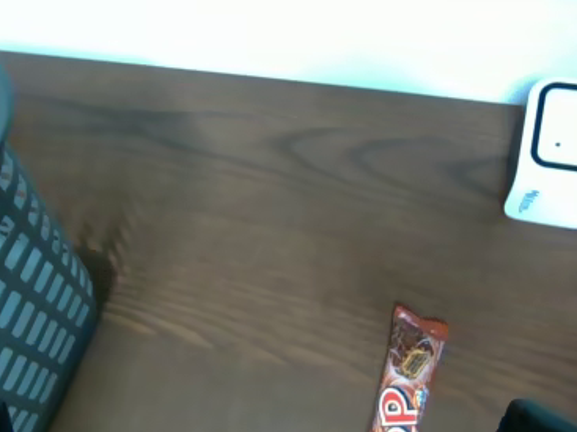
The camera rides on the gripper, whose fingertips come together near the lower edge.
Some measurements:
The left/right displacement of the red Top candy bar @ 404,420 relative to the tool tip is one hundred thirty millimetres to the right.
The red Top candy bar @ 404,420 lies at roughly four hundred twenty-eight millimetres from the camera.
